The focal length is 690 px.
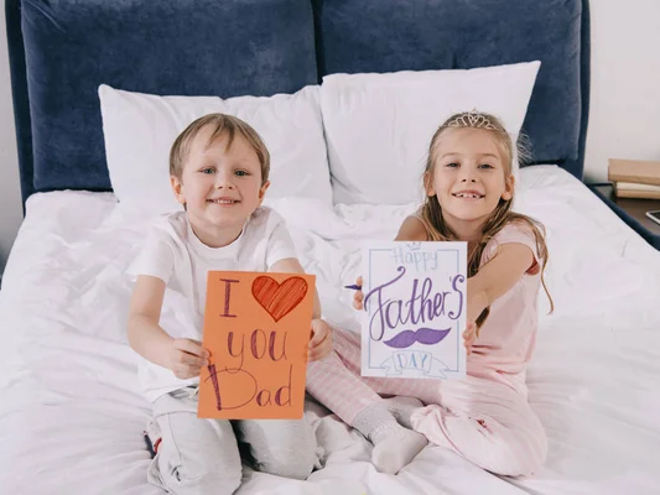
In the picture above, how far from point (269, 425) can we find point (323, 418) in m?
0.13

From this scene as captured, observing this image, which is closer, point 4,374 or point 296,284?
point 296,284

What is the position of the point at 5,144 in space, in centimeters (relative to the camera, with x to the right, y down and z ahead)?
(-102, -33, 217)

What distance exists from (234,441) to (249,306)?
0.25 meters

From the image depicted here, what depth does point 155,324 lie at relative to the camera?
1.15m

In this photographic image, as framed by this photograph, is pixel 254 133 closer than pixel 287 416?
No

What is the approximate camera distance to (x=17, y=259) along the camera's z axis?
5.52 feet

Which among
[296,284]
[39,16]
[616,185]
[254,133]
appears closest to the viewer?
[296,284]

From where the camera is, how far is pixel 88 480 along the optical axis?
41.3 inches

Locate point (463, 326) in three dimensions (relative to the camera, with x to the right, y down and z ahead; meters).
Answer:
(0.22, 0.13, 1.13)

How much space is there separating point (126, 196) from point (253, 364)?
97 cm

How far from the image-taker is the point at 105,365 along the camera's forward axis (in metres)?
1.34

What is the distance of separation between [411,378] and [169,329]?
0.52 m

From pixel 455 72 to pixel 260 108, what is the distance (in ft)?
1.88

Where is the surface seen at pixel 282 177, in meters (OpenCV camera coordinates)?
(-0.13, -0.19, 1.89)

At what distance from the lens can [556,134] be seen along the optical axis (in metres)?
2.22

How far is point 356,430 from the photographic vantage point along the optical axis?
1229mm

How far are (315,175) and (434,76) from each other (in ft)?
1.49

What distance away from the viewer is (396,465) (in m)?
1.11

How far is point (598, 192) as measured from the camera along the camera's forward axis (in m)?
2.33

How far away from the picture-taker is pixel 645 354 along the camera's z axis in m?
1.39

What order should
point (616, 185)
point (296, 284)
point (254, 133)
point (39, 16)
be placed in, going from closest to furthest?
point (296, 284)
point (254, 133)
point (39, 16)
point (616, 185)

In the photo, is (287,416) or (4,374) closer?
(287,416)
